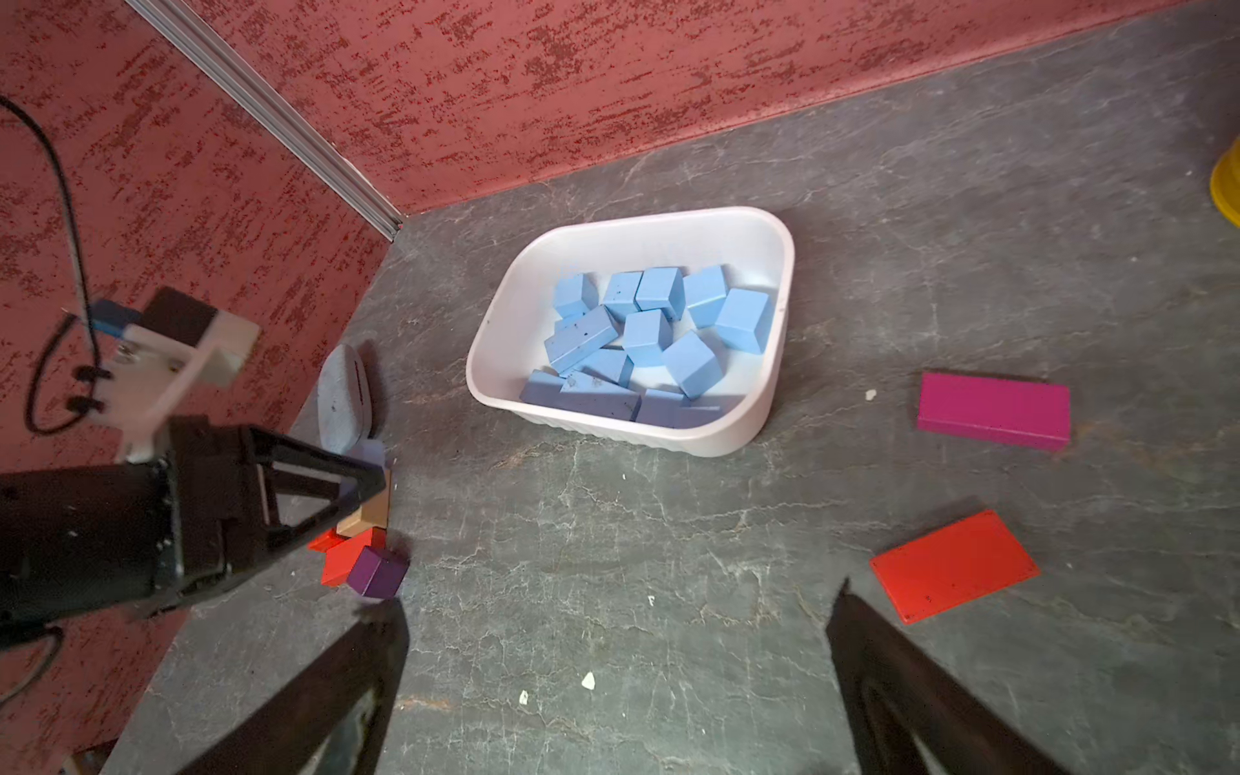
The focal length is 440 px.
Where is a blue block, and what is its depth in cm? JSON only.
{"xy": [746, 313], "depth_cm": 30.0}
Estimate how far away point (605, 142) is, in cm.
52.7
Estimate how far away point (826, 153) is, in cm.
37.5
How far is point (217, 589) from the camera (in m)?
0.19
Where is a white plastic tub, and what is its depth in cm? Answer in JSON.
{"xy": [738, 237], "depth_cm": 31.5}
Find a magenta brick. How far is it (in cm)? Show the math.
Position in the image: (975, 407)
Endpoints: (992, 441), (999, 379)
Size in pixels = sqrt((999 - 992)^2 + (441 - 379)^2) = 62 px
Physical size ≈ 3.1 cm
Depth = focal length * physical size / size in pixels = 440 * 3.1 / 62 = 22.0 cm
